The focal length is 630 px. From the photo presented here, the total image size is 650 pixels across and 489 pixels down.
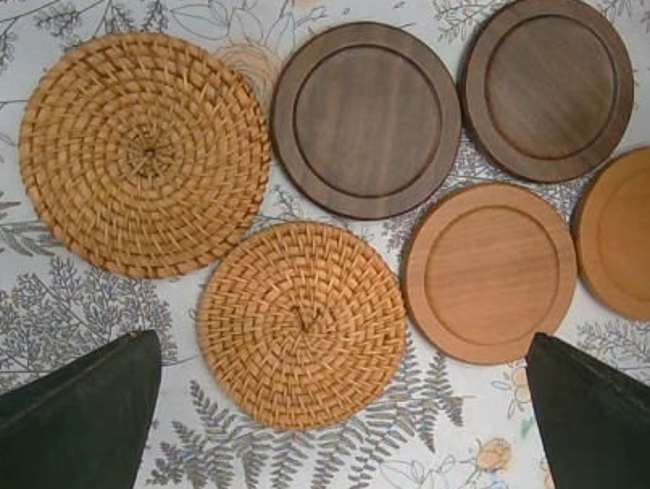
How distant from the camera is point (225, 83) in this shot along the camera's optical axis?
28.7cm

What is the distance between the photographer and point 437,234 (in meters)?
0.301

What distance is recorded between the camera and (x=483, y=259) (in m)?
0.306

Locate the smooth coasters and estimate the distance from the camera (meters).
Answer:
(489, 273), 0.307 meters

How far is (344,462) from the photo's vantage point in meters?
0.310

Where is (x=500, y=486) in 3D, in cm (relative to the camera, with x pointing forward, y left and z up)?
(32.2, -9.2, -12.7)

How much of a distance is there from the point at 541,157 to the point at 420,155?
2.39 inches

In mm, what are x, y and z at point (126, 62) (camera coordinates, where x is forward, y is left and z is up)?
(278, 85, 78)

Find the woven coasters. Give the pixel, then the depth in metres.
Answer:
(142, 154), 0.283 metres

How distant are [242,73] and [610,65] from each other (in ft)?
0.585

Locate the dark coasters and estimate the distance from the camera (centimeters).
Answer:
(368, 118), 29.4 centimeters

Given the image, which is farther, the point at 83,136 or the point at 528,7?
the point at 528,7

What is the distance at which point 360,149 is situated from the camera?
0.294 m

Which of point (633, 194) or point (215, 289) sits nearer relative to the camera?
point (215, 289)

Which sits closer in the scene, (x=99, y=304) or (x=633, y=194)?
(x=99, y=304)

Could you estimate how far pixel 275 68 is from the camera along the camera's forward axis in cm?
29.3

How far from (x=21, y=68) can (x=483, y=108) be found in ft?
0.678

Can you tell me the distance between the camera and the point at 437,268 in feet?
0.996

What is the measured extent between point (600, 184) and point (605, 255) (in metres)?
0.036

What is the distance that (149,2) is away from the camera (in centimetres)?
28.4
